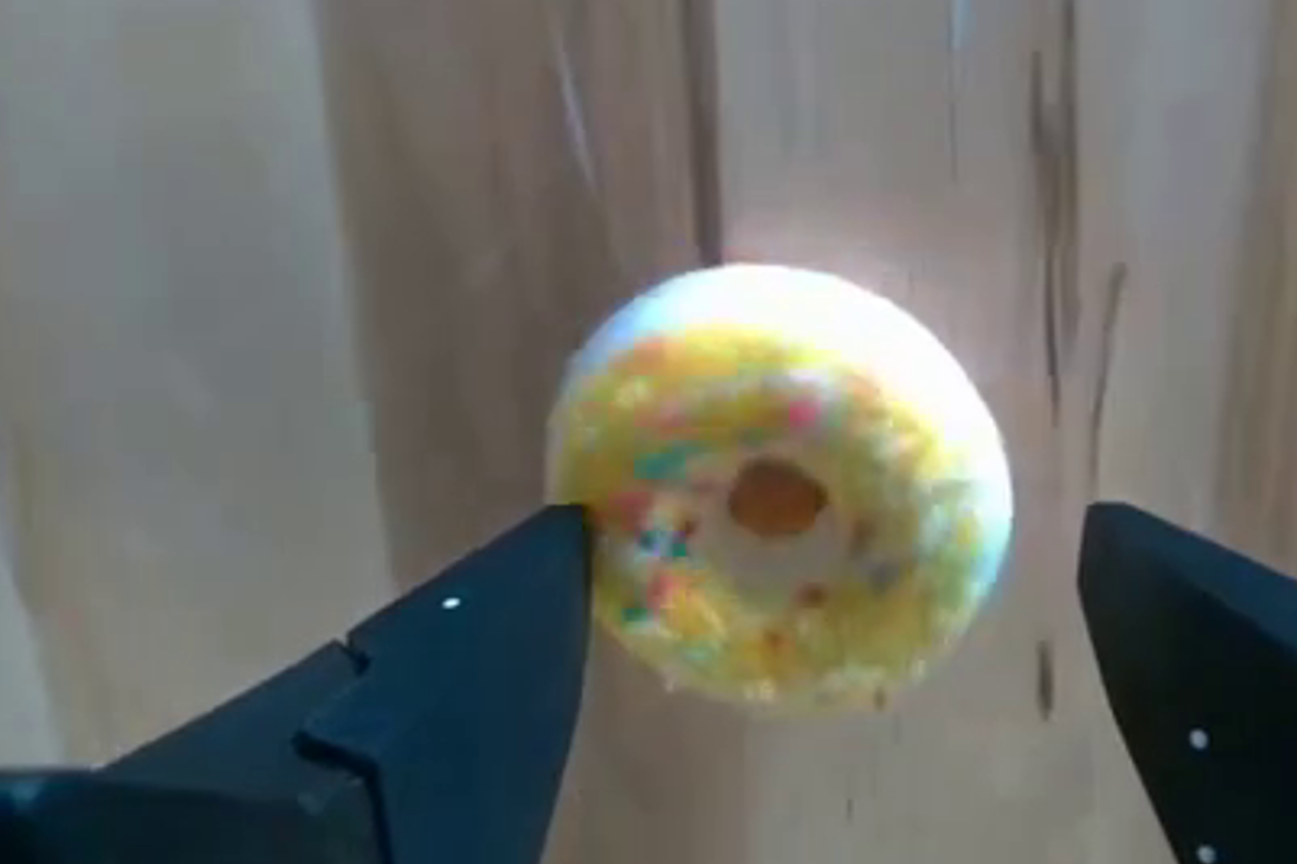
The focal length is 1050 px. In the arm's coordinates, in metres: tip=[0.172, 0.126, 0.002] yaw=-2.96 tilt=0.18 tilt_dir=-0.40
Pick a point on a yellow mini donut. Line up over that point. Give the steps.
Yellow mini donut: at (781, 525)
Going straight down, the gripper lands at: (852, 541)
Offset right in the image ≈ -0.008 m
Offset up in the image ≈ 0.000 m
Image right, in the arm's axes = (cos(yaw), sin(yaw)) = (cos(-2.96), sin(-2.96)) = (-0.984, -0.181)
Image up, in the arm's axes = (-sin(yaw), cos(yaw)) = (0.181, -0.984)
Move = offset right × image right + offset up × image up = -0.008 × (-0.984, -0.181) + 0.000 × (0.181, -0.984) = (0.008, 0.001) m
Target = tip + move = (0.172, 0.126) + (0.008, 0.001) = (0.180, 0.127) m
Length of the move = √(0.008² + 0.001²) = 0.008 m
Lined up already (within 0.02 m)? 0.008 < 0.02, so yes
